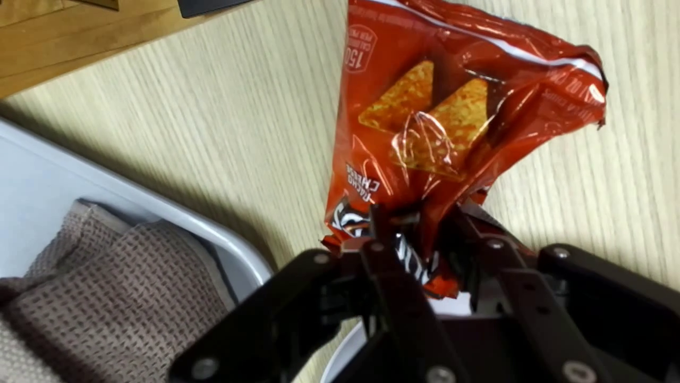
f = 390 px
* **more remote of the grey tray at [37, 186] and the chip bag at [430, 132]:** The grey tray.
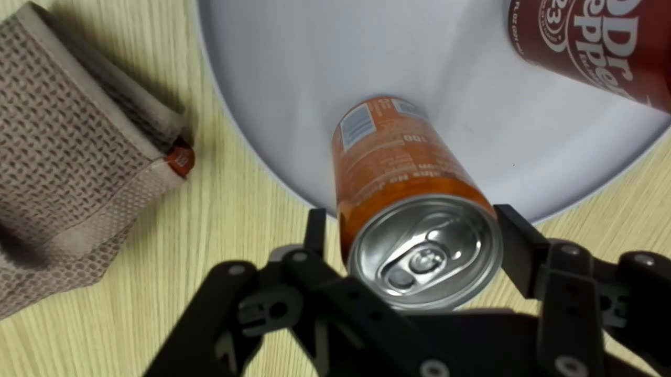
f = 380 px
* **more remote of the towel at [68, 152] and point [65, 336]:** Point [65, 336].
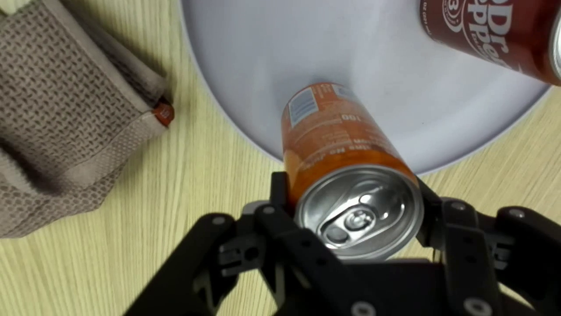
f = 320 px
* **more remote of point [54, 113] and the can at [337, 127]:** Point [54, 113].
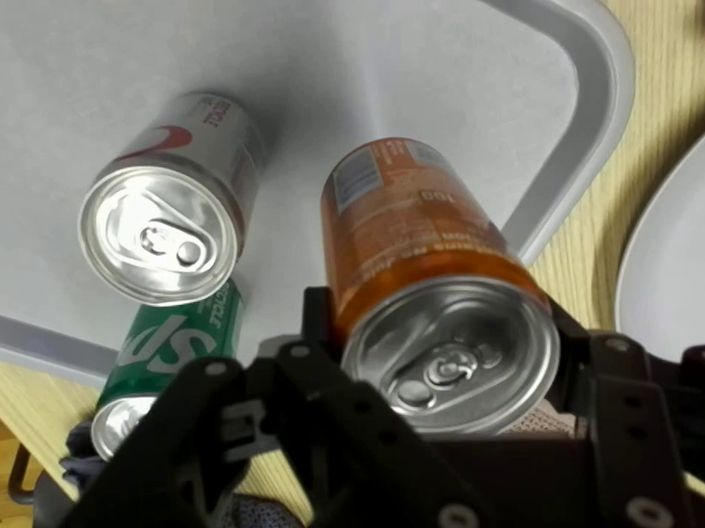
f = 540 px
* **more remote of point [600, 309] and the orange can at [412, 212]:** Point [600, 309].
